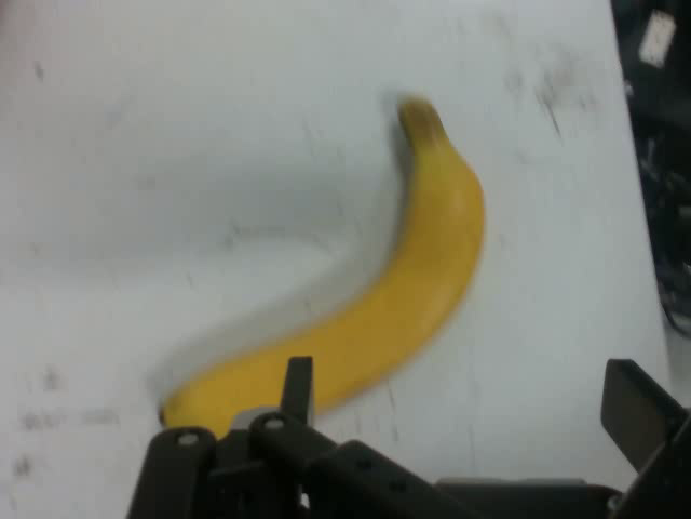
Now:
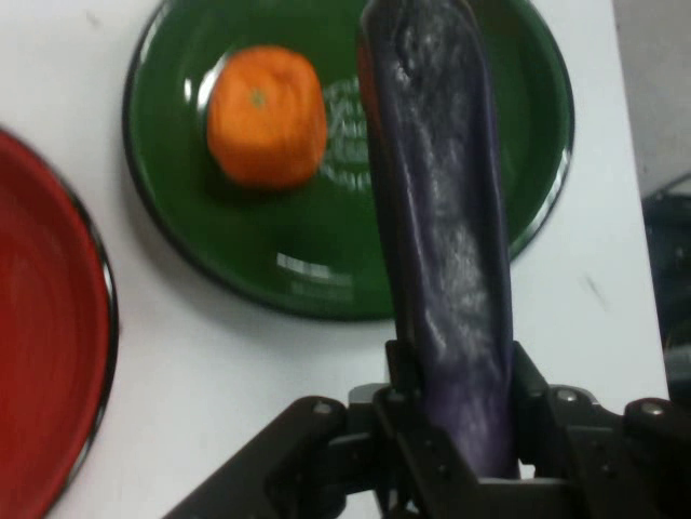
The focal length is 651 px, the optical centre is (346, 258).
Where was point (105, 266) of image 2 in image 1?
out of view
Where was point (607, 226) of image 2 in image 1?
out of view
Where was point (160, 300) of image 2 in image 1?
out of view
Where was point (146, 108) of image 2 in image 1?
out of view
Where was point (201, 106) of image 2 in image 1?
out of view
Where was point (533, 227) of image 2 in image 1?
out of view
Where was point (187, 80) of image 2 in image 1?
out of view
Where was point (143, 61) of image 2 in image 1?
out of view
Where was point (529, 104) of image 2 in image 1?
out of view
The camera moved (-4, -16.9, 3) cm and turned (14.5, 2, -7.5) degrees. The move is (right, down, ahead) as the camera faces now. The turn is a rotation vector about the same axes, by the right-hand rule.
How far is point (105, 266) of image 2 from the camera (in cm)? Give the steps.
Match in image 1: out of view, so can't triangulate
Depth by eye ≈ 29.9 cm
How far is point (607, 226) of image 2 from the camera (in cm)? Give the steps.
Match in image 1: out of view, so can't triangulate
Depth by eye ≈ 36.0 cm
